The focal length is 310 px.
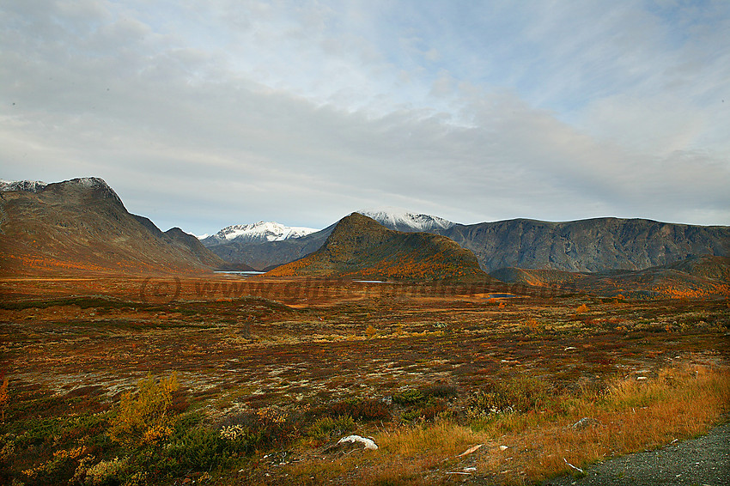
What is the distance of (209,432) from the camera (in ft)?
33.3

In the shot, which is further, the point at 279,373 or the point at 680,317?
the point at 680,317

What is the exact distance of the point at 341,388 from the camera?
1516 cm

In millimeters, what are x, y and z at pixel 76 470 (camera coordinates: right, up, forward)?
(-7828, -6195, 8500)

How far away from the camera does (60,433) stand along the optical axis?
11.0 metres

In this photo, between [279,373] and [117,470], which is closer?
[117,470]

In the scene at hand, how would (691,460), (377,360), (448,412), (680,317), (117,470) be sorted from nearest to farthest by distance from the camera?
(691,460) → (117,470) → (448,412) → (377,360) → (680,317)

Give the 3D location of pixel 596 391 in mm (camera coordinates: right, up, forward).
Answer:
(8646, -5534, 11688)

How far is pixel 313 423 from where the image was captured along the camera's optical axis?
1109 centimetres

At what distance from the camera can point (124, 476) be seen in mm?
8336

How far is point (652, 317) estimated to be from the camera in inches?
1586

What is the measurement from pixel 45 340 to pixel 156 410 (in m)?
35.5

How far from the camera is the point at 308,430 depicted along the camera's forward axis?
1045 cm

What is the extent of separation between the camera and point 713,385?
406 inches

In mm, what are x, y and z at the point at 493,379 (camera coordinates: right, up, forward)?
(6117, -6485, 14906)

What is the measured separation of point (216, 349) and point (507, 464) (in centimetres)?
3087

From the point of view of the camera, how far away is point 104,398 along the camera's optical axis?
49.2ft

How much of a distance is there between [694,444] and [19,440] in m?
19.6

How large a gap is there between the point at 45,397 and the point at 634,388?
2565cm

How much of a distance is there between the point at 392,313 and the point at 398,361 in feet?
168

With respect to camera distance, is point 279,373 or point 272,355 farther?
point 272,355

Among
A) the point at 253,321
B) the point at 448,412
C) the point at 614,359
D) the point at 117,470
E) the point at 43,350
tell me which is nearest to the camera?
the point at 117,470

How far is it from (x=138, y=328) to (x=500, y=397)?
49.8 m
